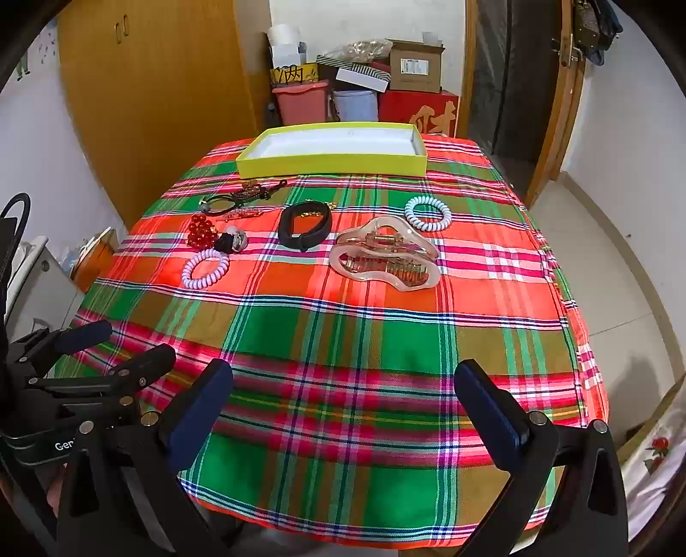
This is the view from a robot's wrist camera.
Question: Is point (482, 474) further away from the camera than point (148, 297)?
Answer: no

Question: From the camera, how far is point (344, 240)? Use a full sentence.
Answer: The distance between the camera and point (344, 240) comes out to 21.9cm.

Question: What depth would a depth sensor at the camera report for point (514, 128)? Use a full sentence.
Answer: Point (514, 128) sits 134.4cm from the camera.

